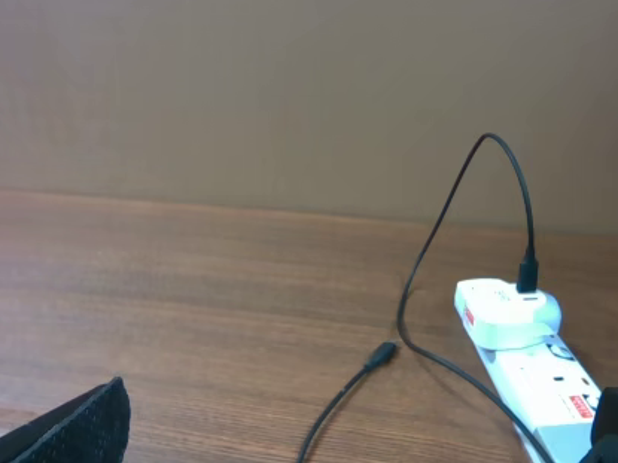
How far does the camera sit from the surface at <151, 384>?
14.5 inches
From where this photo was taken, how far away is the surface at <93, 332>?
16.9 inches
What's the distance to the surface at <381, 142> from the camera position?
23.5 inches
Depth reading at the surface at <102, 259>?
21.7 inches
